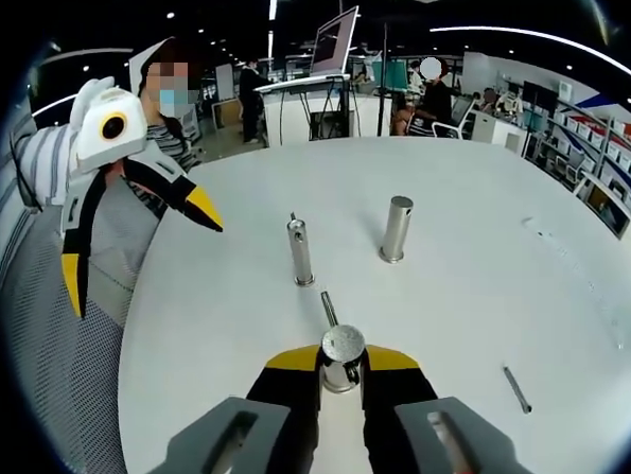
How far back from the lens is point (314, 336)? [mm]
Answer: 160
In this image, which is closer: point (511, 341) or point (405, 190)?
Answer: point (511, 341)
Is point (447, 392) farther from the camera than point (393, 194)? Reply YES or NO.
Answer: NO
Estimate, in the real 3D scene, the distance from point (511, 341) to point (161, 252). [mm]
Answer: 406
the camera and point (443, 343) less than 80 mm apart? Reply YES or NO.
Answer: NO
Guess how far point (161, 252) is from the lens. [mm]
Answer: 249
